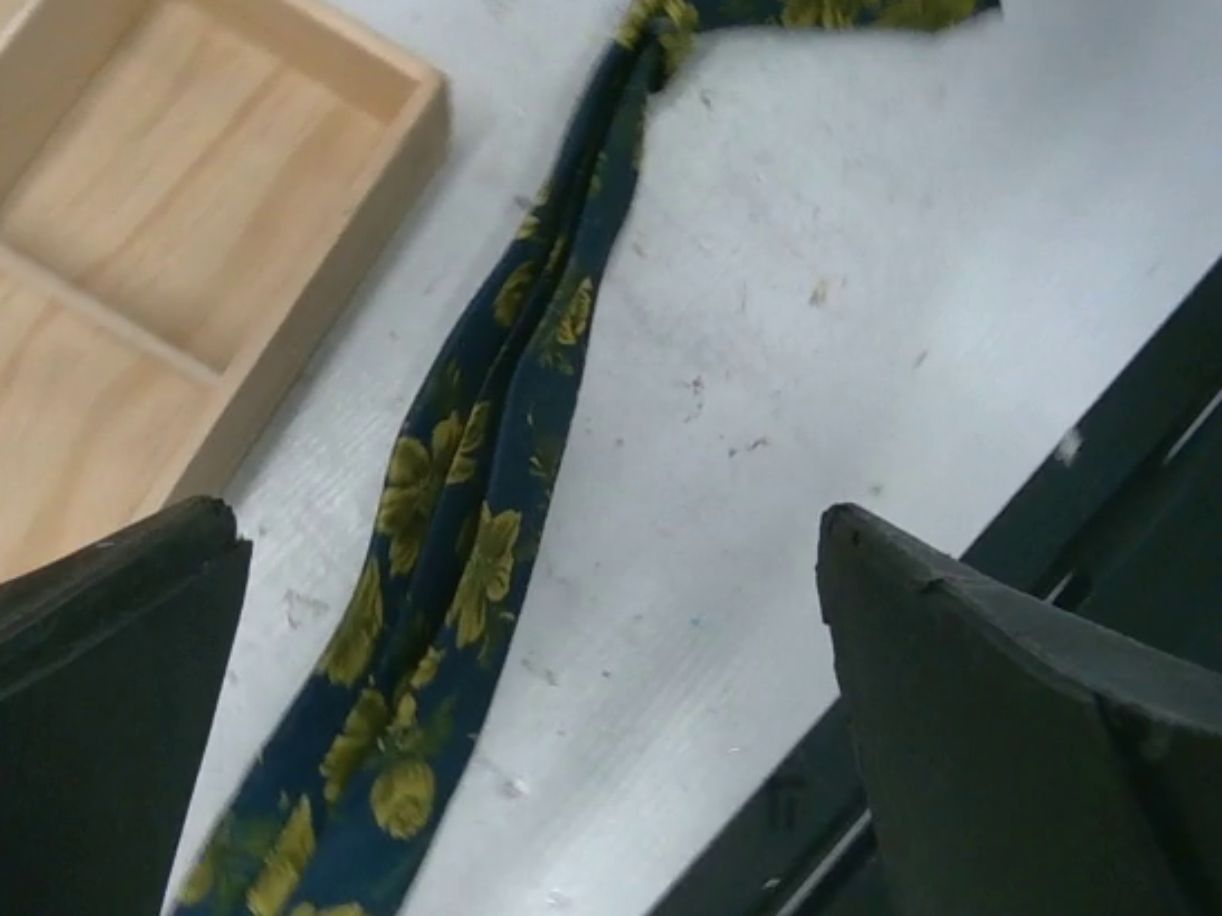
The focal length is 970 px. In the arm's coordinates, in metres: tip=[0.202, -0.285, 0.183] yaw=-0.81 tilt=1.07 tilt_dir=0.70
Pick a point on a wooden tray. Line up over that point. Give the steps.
Wooden tray: at (27, 161)
Going straight down, the gripper lands at: (491, 550)
Gap right in the image ≈ -0.154 m
Gap up in the image ≈ 0.124 m
Image right, in the arm's axes = (cos(yaw), sin(yaw)) = (cos(-0.81), sin(-0.81)) = (0.689, -0.724)
Image up, in the arm's axes = (-sin(yaw), cos(yaw)) = (0.724, 0.689)
Move = gap right × image right + gap up × image up = -0.154 × (0.689, -0.724) + 0.124 × (0.724, 0.689) = (-0.016, 0.197) m
Goal = tip + move = (0.202, -0.285) + (-0.016, 0.197) = (0.186, -0.088) m
Length of the move = √((-0.016)² + 0.197²) = 0.198 m
Lined up before moving (within 0.02 m)? 0.198 ≥ 0.02, so no
